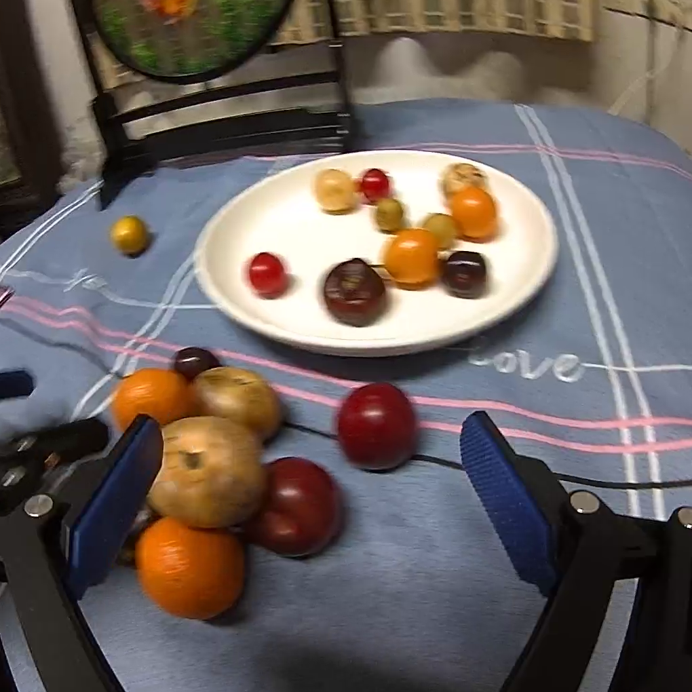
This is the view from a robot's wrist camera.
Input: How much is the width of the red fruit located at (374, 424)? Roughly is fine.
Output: Looks like 35 mm.
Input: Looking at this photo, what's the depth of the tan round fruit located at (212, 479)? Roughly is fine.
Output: Depth: 131 mm.
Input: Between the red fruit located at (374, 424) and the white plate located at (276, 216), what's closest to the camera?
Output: It's the red fruit.
